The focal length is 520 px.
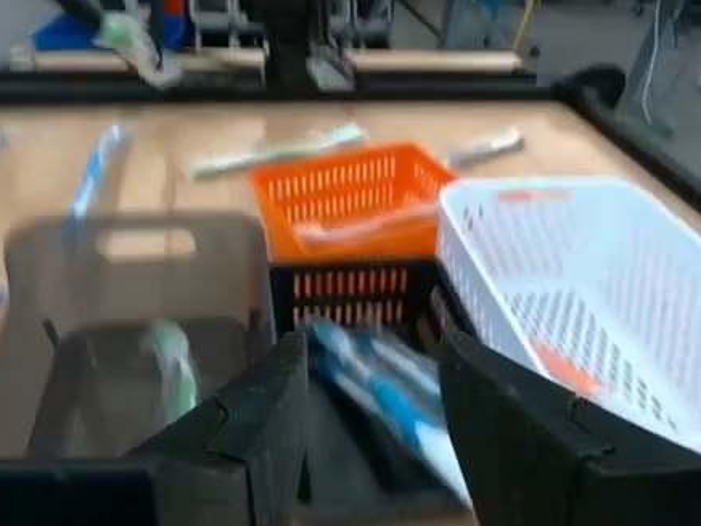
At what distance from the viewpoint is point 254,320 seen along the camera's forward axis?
33.0cm

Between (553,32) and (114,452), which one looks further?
(553,32)

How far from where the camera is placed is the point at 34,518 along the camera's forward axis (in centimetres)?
3.4

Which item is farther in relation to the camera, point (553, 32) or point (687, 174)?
point (553, 32)

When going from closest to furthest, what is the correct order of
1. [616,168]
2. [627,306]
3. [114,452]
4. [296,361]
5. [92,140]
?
1. [296,361]
2. [114,452]
3. [627,306]
4. [92,140]
5. [616,168]

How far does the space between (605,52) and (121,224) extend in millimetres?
3905

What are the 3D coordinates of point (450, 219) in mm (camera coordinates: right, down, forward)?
(59, -26, 310)

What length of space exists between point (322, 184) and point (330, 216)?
3.1 cm

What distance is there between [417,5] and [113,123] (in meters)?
3.800

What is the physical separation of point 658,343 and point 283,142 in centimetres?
38.3

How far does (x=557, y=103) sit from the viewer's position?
2.295 feet

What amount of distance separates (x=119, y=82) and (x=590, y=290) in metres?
0.536

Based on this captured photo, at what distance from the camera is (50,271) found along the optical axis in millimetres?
290

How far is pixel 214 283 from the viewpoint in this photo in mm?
327

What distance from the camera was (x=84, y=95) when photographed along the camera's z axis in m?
0.565

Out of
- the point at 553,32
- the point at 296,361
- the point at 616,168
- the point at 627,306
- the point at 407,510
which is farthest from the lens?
the point at 553,32

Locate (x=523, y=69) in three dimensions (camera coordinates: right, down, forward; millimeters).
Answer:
(242, -271, 742)

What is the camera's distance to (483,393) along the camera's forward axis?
0.274 ft

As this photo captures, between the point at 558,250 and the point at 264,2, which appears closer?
the point at 558,250

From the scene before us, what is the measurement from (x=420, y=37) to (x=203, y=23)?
1.826 m

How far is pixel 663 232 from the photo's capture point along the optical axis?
1.115 feet

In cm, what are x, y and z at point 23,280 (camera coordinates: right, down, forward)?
(-17.9, 1.0, 27.2)

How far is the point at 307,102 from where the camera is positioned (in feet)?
2.068
